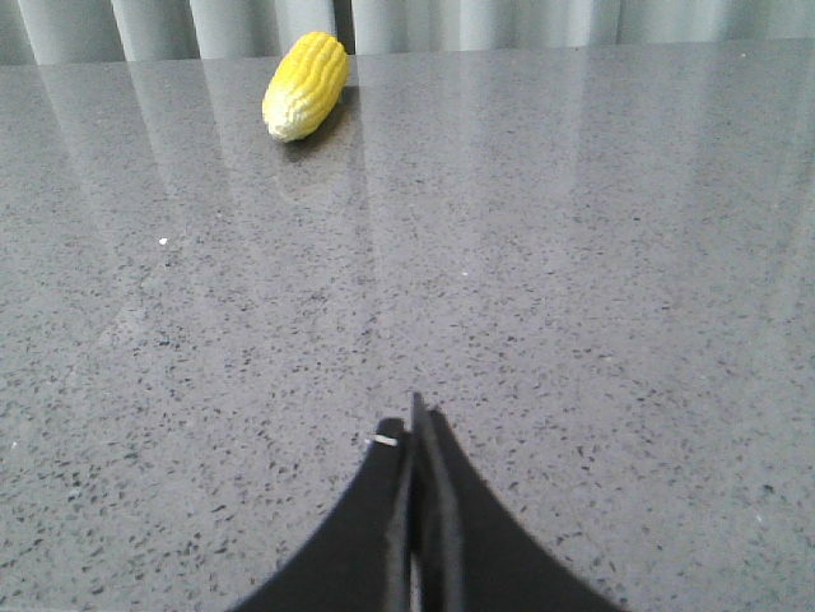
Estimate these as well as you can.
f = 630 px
Is the corn seen at (304, 84) left or right of the gripper, and by how much? In inches, please. Digits only. Use signs: + is right.
-2.9
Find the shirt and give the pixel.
not in view
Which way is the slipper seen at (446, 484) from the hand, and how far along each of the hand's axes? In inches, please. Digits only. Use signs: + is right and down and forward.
no slipper in view
